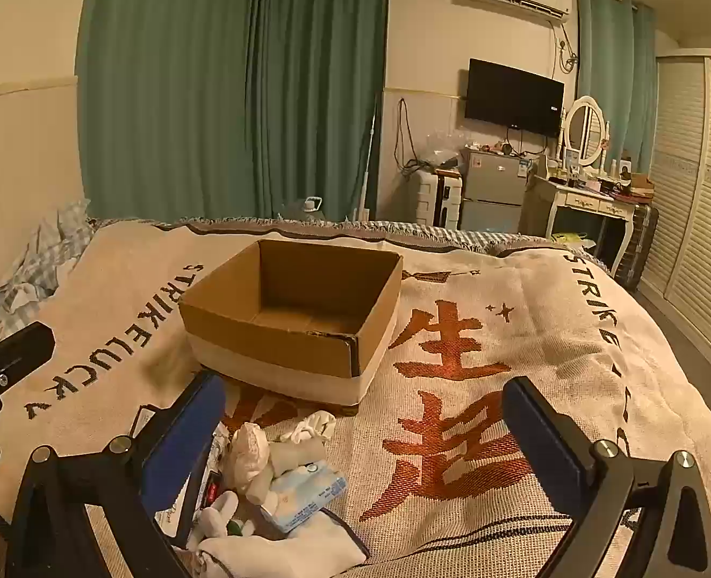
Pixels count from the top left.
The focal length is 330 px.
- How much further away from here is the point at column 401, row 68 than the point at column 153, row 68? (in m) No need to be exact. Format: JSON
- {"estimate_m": 0.9}
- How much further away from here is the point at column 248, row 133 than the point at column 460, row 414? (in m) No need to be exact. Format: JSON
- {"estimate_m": 1.7}
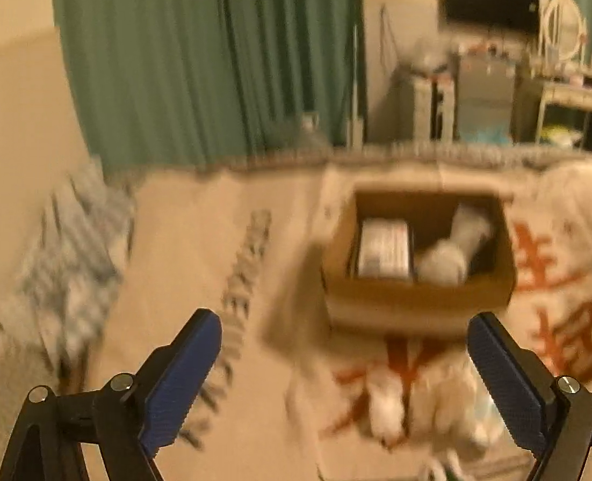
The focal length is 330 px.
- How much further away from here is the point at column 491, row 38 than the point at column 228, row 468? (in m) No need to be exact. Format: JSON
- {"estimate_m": 1.4}
